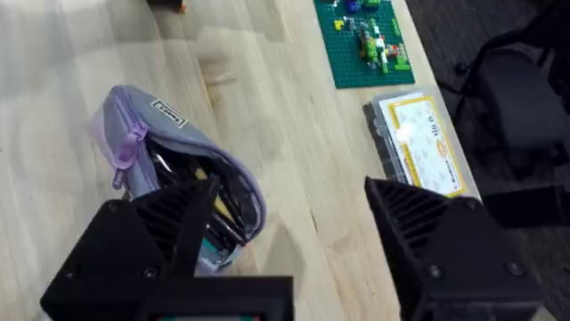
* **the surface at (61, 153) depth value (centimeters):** 34.7
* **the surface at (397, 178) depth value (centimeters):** 47.6
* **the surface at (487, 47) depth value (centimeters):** 134.5
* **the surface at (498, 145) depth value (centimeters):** 188.0
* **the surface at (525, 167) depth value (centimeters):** 191.7
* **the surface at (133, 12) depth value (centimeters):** 41.2
